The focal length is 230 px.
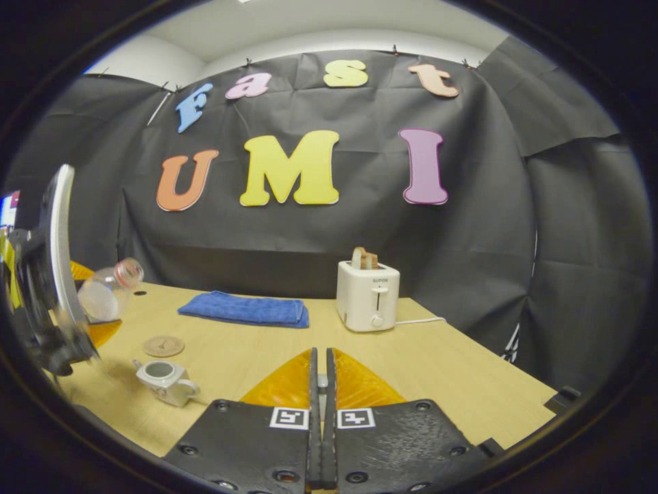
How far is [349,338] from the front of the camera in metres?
0.47

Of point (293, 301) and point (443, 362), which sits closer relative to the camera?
point (443, 362)

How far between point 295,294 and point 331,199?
394 mm

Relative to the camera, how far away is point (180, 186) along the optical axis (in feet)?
2.54

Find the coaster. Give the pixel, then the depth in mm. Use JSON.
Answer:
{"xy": [163, 346], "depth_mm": 326}

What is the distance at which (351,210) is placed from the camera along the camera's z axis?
706mm

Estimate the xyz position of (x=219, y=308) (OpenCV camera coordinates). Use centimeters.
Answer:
(-30.8, 19.0, 56.2)

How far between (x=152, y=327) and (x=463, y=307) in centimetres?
93.2

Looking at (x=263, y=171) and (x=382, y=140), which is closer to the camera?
(x=382, y=140)

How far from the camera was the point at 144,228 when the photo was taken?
777 mm

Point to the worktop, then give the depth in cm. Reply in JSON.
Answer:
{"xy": [432, 370], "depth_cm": 31.0}

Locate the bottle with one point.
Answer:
[107,291]

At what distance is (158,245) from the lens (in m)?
0.79

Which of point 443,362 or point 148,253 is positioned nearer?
point 443,362

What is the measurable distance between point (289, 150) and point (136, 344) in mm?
807

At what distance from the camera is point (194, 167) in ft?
2.52

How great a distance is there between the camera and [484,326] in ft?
1.99

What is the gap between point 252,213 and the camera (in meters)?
0.77

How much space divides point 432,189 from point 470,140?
275 mm

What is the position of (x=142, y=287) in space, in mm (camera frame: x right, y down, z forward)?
(-822, 179, 726)
